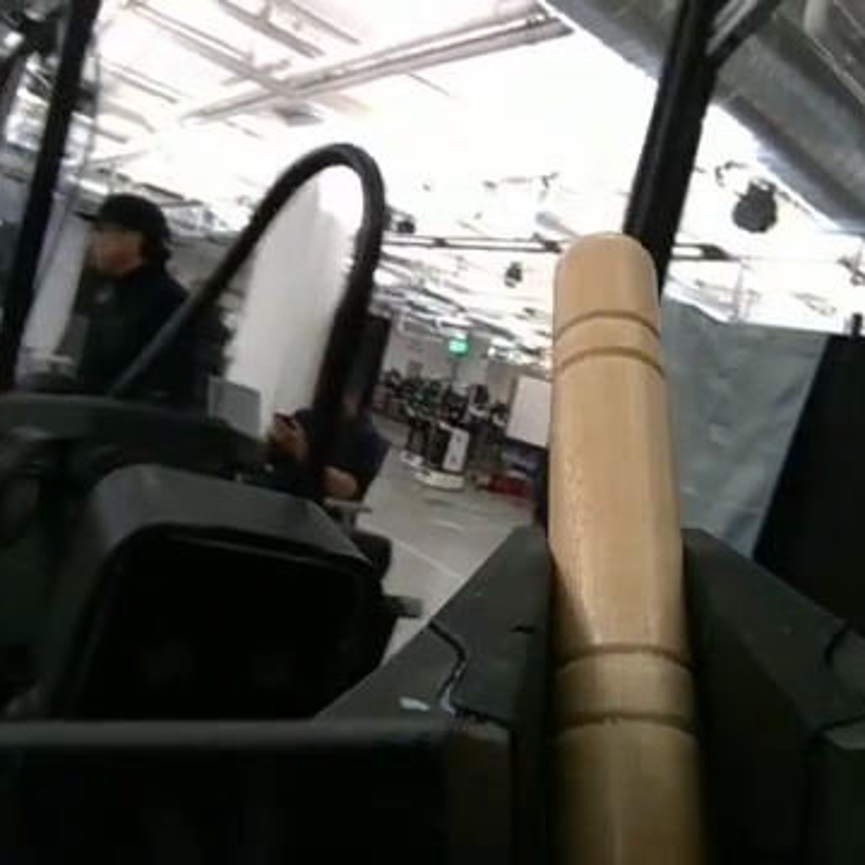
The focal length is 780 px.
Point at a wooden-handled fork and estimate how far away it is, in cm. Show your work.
Location: (613, 481)
Endpoints: (551, 552), (683, 547)
Apparent span = √((683 - 551)² + (552 - 547)²) = 132 px
Real span ≈ 1.6 cm
Depth = focal length × real span / apparent span = 780 × 1.6 / 132 = 9.5 cm
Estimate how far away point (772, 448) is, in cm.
173.0
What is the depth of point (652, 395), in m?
0.110
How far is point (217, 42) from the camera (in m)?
4.392
